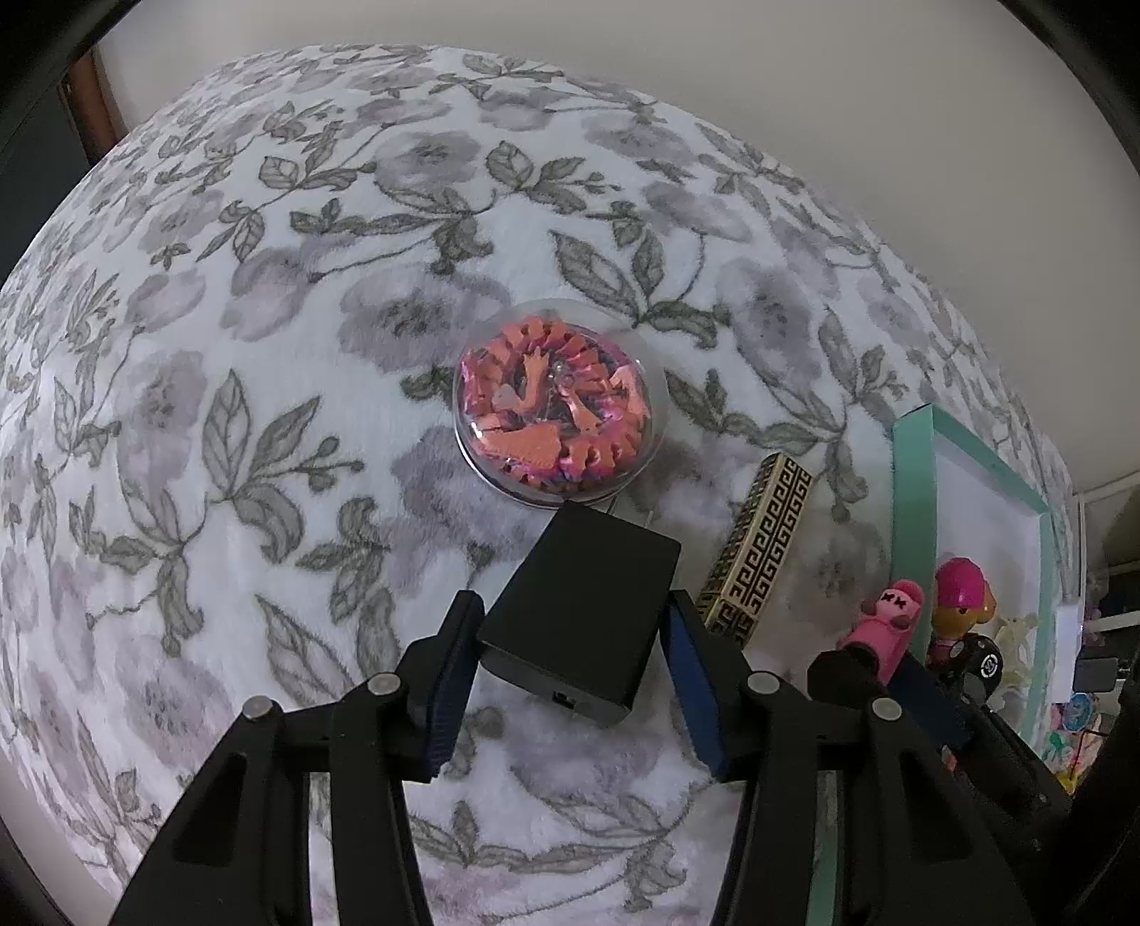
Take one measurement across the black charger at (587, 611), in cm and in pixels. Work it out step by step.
Real size ≈ 3.9 cm
Edges: (510, 579), (654, 639)
Apparent size = √((654 - 510)² + (639 - 579)²) = 156 px
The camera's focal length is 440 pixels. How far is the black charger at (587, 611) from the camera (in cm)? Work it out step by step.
Distance = focal length × real size / apparent size = 440 × 3.9 / 156 = 11.0 cm
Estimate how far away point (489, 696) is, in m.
0.131
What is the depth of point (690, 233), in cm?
19.7
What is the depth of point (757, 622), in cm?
15.5
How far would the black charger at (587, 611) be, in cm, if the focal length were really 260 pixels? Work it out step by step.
Distance = focal length × real size / apparent size = 260 × 3.9 / 156 = 6.5 cm
